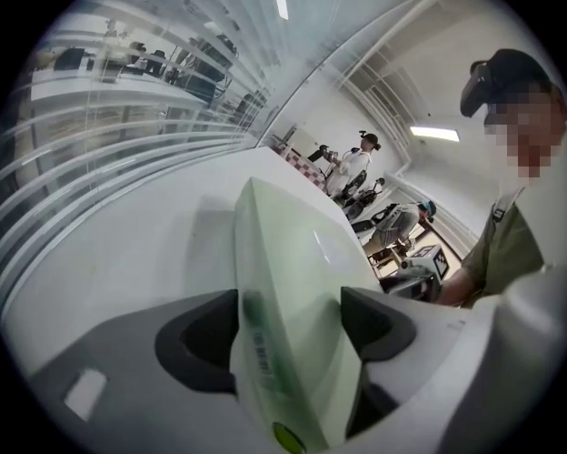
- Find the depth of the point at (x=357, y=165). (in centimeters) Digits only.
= 140.9
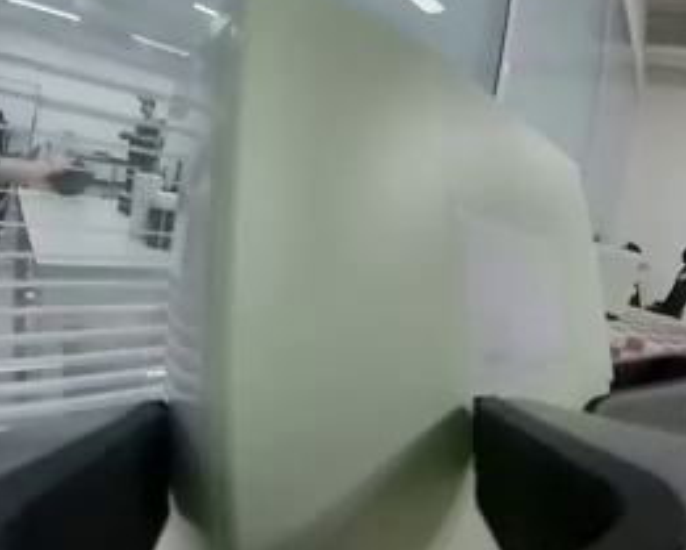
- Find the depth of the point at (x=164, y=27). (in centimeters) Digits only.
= 27.5
